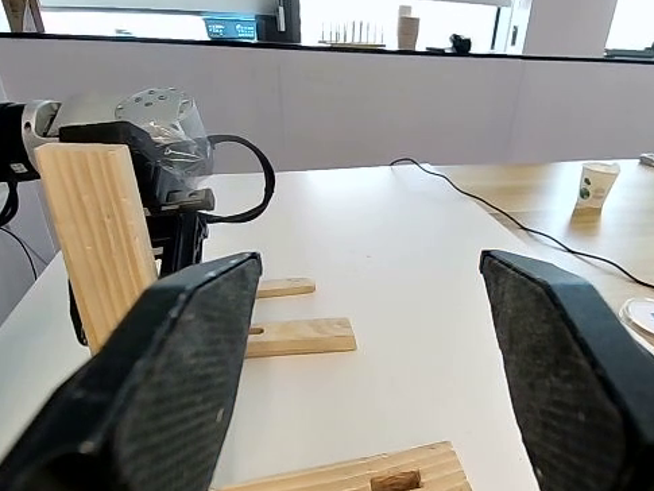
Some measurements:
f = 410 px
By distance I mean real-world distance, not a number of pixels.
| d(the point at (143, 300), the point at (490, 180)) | 103.6 cm |
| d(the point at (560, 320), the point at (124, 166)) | 20.4 cm |
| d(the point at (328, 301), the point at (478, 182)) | 62.6 cm |
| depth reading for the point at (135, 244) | 22.0 cm |
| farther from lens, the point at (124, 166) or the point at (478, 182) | the point at (478, 182) |
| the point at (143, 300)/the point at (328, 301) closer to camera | the point at (143, 300) |
